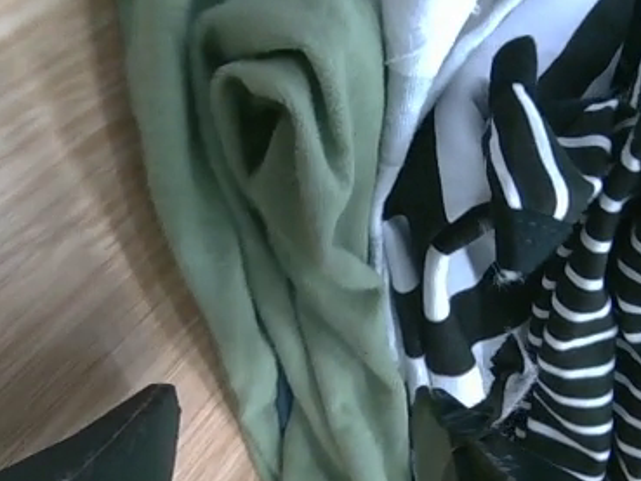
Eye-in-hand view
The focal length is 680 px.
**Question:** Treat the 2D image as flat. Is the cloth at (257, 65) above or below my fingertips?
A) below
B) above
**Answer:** B

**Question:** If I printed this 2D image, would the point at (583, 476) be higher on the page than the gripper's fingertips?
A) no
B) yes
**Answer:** A

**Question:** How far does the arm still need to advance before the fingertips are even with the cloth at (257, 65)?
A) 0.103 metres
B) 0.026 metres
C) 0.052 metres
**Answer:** B

